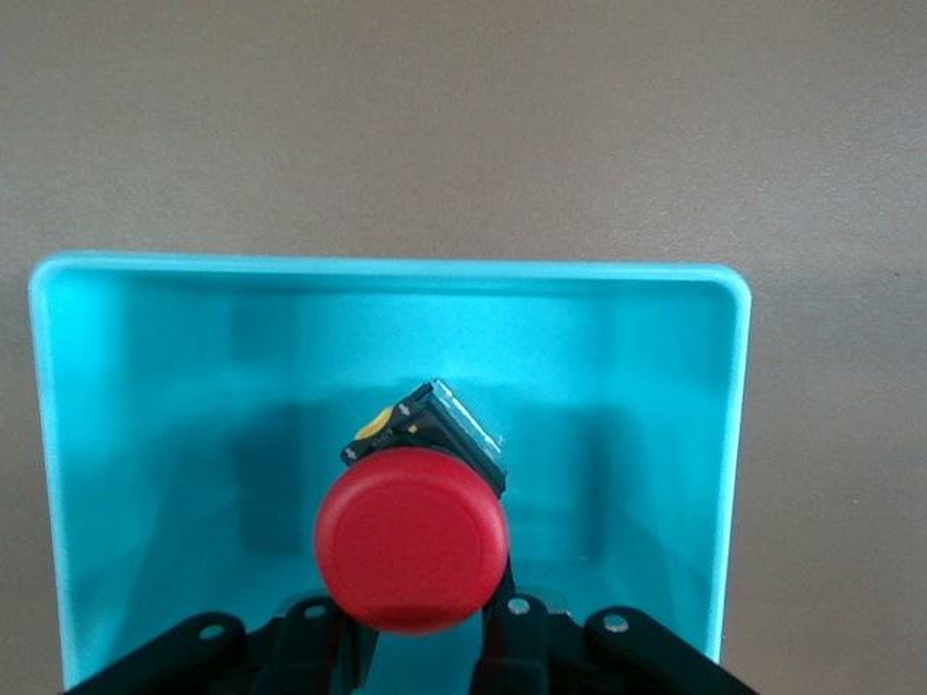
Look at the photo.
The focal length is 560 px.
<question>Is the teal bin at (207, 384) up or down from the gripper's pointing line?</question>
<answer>up</answer>
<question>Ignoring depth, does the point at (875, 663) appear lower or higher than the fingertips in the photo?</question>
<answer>lower</answer>
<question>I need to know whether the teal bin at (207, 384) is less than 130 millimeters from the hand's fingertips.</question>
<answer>yes</answer>
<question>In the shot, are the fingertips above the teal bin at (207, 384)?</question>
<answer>no</answer>
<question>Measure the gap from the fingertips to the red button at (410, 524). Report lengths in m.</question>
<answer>0.061</answer>
